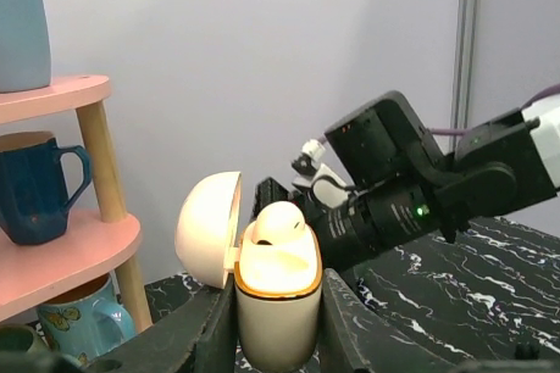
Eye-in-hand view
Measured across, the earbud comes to 14 millimeters.
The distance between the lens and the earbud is 128 millimeters.
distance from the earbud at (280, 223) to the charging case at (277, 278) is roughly 19 millimeters
